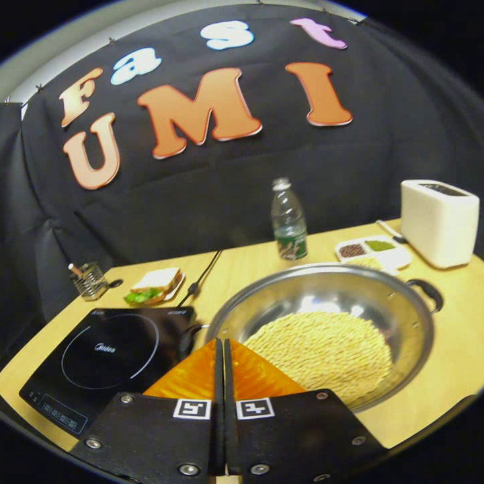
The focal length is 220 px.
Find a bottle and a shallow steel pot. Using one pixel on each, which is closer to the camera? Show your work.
Bottle: at (286, 212), depth: about 37.7 cm
Shallow steel pot: at (337, 288), depth: about 27.7 cm
Compare the depths: 27.7 < 37.7
Closer to the camera: shallow steel pot
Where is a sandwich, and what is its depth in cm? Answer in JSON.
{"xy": [160, 281], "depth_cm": 48.7}
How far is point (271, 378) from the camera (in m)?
0.09
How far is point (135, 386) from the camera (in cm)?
20.4
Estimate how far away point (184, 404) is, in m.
0.07
